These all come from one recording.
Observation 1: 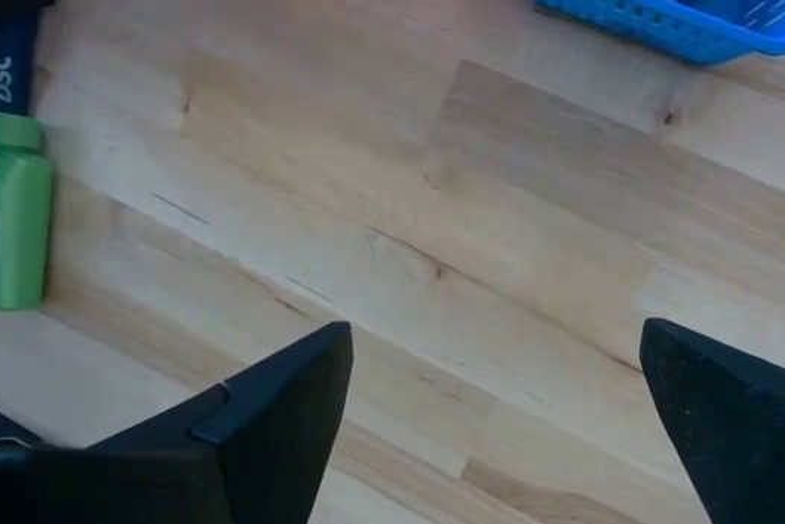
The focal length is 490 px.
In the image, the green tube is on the left.
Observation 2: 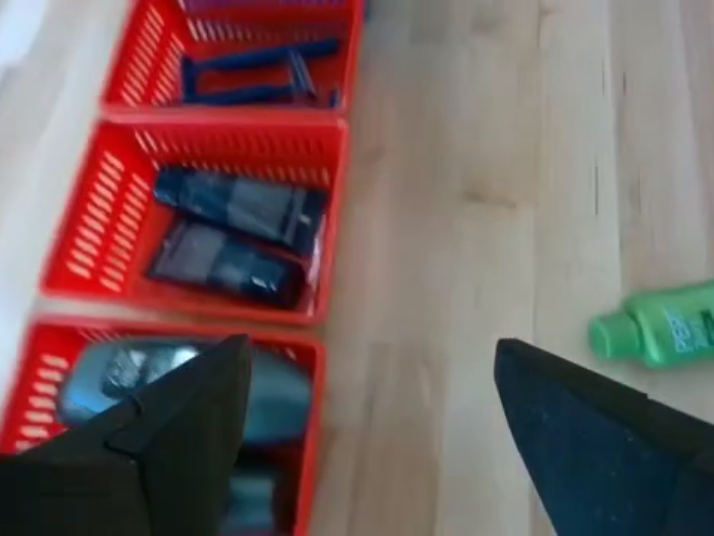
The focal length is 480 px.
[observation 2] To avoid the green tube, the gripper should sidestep left.
